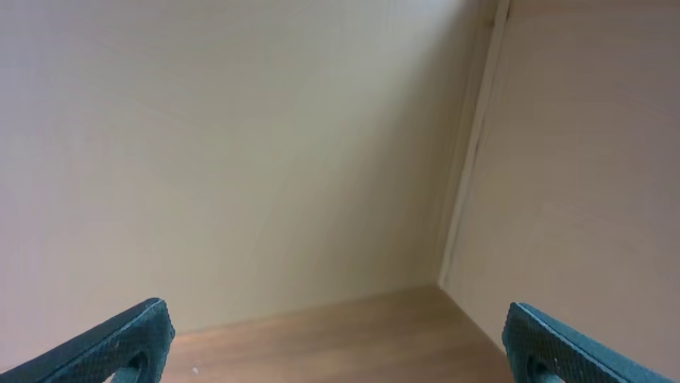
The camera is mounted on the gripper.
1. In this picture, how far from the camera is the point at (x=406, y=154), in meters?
approx. 0.739 m
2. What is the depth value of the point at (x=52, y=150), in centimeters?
approx. 53.4 cm
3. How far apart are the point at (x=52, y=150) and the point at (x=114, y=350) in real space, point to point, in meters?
approx. 0.618 m
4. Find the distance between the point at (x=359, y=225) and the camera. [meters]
approx. 0.771 m
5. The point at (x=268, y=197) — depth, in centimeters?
approx. 67.8 cm
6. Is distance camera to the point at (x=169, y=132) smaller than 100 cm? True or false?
true
